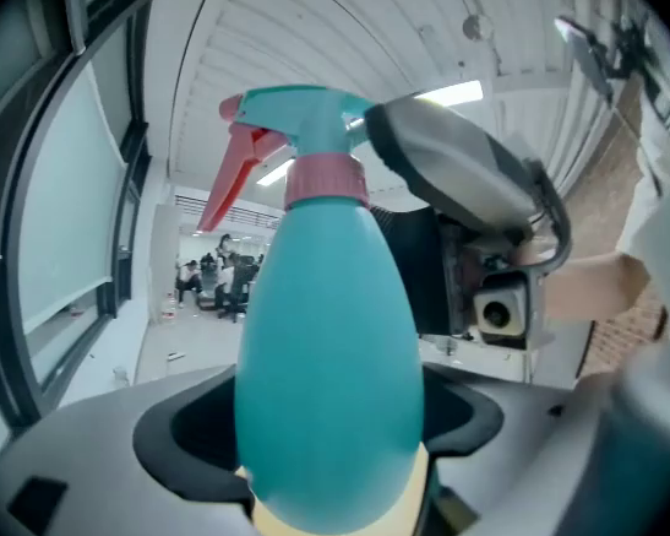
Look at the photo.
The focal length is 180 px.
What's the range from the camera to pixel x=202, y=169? Around 3.049 m
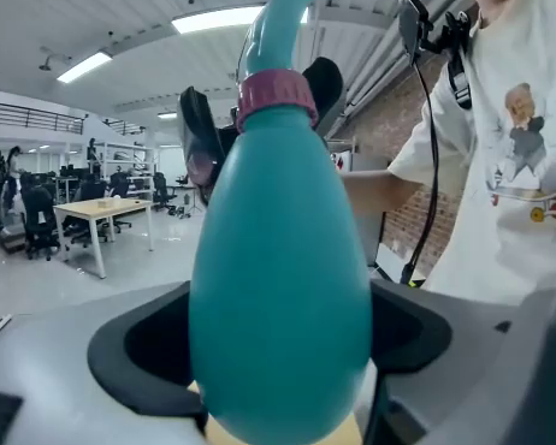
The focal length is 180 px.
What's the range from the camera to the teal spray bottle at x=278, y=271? Around 0.063 m
